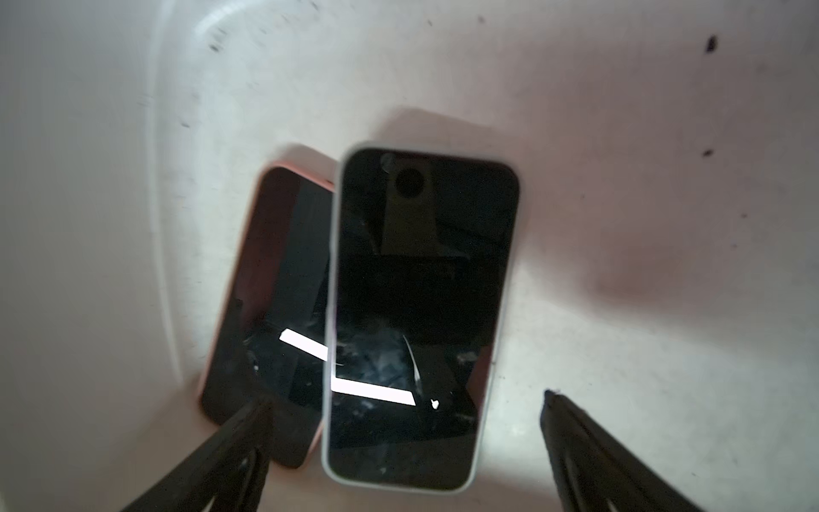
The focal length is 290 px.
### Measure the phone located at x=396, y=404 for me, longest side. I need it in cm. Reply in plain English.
Somewhere around 15.6 cm.

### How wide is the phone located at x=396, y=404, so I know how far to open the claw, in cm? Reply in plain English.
About 8.0 cm, judging by the image.

